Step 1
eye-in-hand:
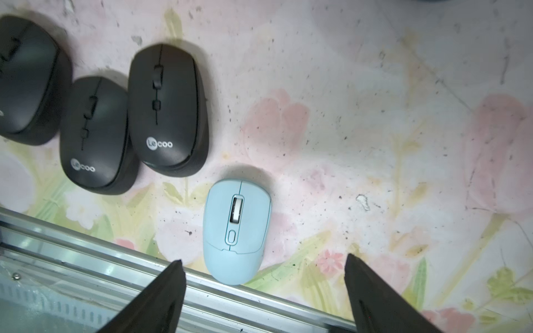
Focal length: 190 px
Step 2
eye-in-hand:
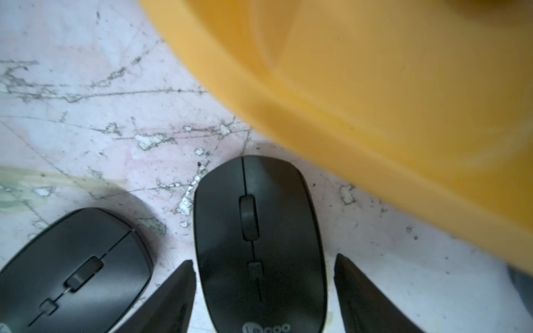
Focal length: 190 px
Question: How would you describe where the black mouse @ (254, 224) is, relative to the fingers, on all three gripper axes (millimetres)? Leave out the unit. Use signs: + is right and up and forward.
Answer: [-5, 28, 2]

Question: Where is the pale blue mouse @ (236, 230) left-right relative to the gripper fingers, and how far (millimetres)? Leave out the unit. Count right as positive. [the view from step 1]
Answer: -24

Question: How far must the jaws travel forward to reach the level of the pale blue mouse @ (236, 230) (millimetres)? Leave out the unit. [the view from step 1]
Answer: 53

